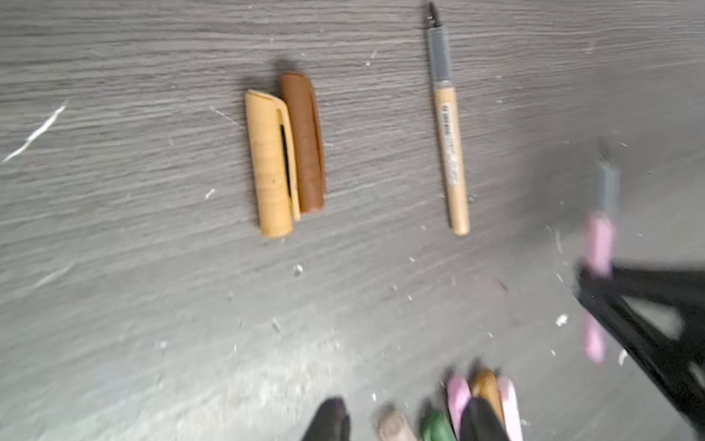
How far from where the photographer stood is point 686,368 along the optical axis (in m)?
0.26

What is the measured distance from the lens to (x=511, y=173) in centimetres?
31.7

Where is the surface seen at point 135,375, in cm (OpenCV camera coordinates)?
(-8.1, 5.3, 21.0)

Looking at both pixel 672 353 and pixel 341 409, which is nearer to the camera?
pixel 341 409

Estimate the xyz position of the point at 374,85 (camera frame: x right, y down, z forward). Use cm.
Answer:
(1.2, -6.5, 24.8)

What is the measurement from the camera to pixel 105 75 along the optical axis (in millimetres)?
185

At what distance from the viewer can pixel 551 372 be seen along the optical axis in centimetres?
37.1

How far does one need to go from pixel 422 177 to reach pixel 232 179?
10.6 centimetres

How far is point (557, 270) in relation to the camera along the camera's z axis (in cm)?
35.9

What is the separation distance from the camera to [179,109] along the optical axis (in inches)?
7.89

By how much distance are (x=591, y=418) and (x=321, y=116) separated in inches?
13.20

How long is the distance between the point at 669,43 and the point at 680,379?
30.6 centimetres

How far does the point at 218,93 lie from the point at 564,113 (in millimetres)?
249

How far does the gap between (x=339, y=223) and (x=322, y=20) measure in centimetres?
9.1

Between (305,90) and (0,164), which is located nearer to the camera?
(0,164)

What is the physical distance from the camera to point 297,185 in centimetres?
22.1

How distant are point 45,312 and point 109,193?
4.2 centimetres

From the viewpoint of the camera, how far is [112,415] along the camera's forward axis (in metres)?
0.21

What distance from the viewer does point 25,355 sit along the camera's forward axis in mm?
189

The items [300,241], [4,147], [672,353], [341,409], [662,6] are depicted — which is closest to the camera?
[341,409]

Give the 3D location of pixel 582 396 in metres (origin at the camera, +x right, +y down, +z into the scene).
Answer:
(0.183, 0.126, 0.399)

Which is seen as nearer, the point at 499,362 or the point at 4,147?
the point at 4,147

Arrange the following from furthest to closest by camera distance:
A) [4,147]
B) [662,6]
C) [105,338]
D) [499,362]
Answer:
[662,6] → [499,362] → [105,338] → [4,147]
